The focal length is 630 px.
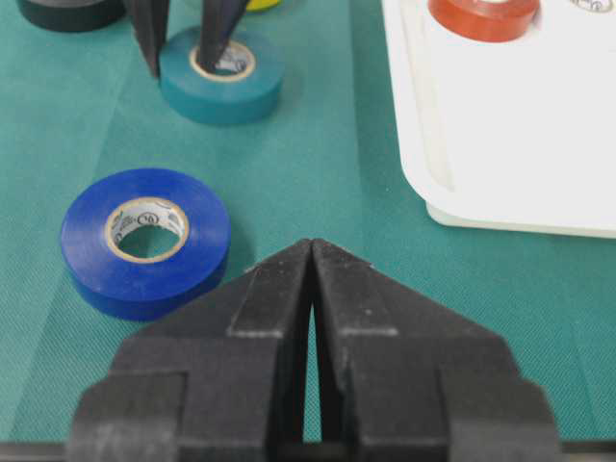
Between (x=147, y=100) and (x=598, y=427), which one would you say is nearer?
(x=598, y=427)

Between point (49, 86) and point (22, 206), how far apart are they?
0.287 feet

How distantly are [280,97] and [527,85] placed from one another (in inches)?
6.39

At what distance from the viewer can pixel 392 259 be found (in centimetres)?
30.9

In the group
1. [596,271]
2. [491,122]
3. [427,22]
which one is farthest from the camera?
[427,22]

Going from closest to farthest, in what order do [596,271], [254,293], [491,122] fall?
[254,293] → [596,271] → [491,122]

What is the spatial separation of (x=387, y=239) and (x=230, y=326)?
226mm

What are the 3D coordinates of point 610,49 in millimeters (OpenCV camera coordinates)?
(214, -133, 436)

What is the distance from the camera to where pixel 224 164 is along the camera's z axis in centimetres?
33.4

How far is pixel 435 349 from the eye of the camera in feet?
0.297

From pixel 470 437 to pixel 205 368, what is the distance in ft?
0.115

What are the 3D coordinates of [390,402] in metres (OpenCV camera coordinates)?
(0.011, 0.020, 0.078)

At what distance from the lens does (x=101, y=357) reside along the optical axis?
0.857ft

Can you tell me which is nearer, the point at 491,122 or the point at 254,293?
the point at 254,293

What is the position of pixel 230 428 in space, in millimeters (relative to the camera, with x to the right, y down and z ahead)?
(-9, 23, 77)

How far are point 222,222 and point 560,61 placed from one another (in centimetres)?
27.4

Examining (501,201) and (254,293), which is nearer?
(254,293)

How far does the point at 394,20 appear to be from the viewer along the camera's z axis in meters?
0.359

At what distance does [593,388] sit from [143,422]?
0.838 ft

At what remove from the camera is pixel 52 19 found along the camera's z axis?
372 millimetres

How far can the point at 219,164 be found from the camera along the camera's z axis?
333mm

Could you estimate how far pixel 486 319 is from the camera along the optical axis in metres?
0.295

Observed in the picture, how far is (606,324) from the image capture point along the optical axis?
11.88 inches
